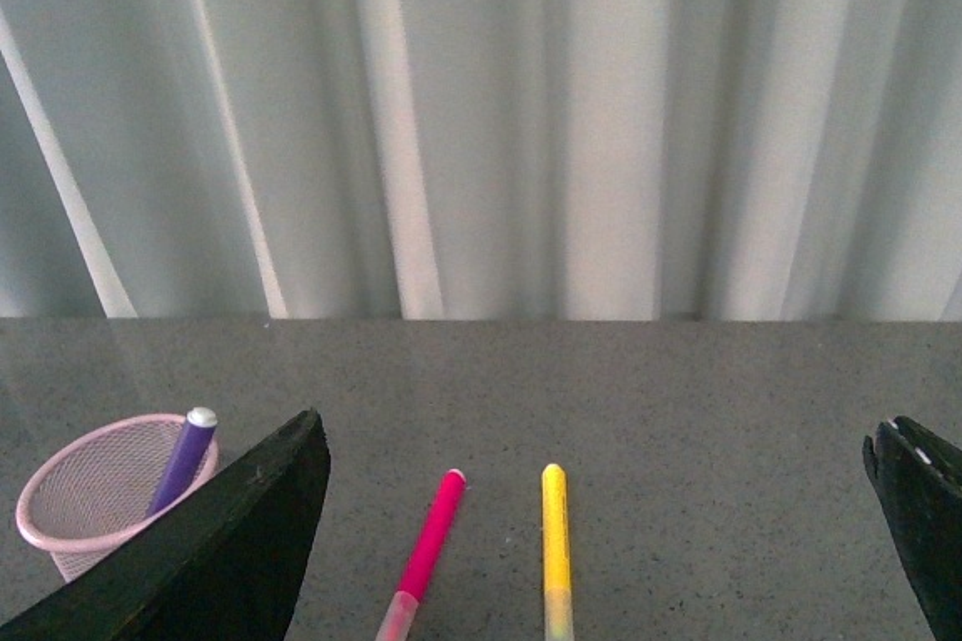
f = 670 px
Turn the image a quarter turn anticlockwise: which of the pink pen at (391, 636) or the purple pen at (197, 428) is then nearer the right-hand edge? the pink pen
Cropping steadily from the right border, which object starts losing pixels first: the pink pen at (391, 636) or the purple pen at (197, 428)? the pink pen
If the purple pen at (197, 428) were turned to face the pink pen at (391, 636), would it be facing to the left or right in the photo? right
